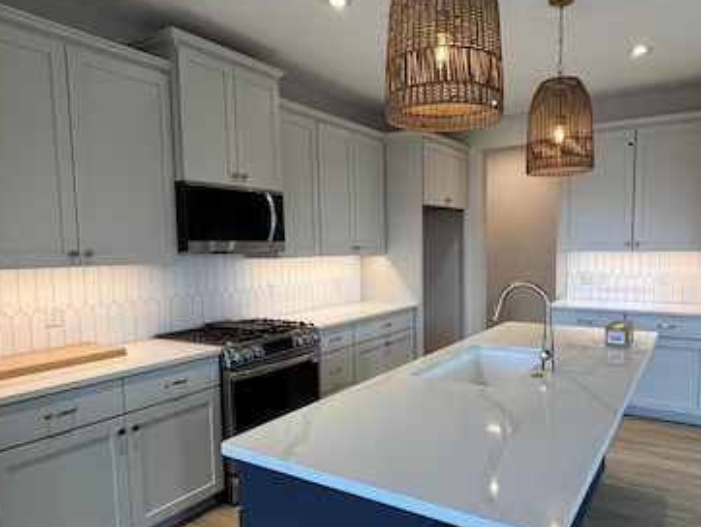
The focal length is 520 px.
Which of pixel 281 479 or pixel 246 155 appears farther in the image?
pixel 246 155

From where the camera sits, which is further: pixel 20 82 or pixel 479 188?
pixel 479 188

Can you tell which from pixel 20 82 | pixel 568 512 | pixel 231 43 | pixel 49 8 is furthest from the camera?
pixel 231 43

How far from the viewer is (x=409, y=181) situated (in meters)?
4.54

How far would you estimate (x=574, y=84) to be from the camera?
7.58ft

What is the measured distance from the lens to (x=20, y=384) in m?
2.16

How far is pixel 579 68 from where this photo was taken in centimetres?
370

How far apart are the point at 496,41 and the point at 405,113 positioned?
37 centimetres

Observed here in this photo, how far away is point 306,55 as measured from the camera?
362cm

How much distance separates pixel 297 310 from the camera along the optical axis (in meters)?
4.17

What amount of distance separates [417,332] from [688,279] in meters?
2.35

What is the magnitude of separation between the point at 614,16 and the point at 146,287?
10.0ft

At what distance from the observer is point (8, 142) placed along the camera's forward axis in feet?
7.69

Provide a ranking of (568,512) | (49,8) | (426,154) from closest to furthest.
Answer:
(568,512), (49,8), (426,154)

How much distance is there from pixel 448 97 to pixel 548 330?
1.28 metres

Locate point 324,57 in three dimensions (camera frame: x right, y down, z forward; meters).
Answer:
(-0.15, -1.39, 3.65)

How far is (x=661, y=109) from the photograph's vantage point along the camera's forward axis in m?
4.17

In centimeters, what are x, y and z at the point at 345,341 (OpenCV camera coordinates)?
(-1, 58, 379)

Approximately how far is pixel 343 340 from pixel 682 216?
9.19ft

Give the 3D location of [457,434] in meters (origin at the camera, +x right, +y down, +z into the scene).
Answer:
(0.31, 0.48, 1.42)

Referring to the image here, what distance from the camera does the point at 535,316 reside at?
6189 millimetres

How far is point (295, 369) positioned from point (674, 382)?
2903 millimetres
